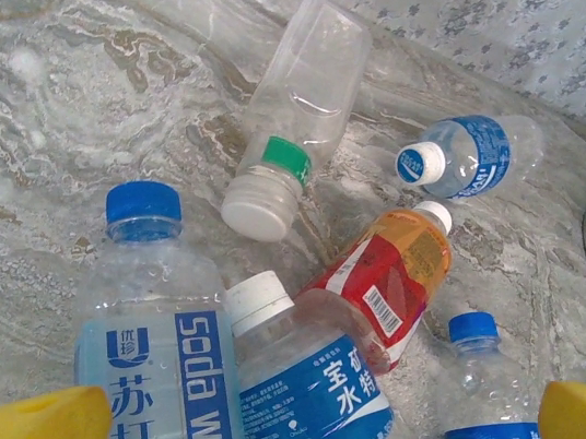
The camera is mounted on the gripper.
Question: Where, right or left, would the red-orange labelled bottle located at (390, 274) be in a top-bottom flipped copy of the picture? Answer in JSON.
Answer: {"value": "right"}

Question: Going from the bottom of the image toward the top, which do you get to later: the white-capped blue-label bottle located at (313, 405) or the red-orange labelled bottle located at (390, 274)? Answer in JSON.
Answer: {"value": "the red-orange labelled bottle"}

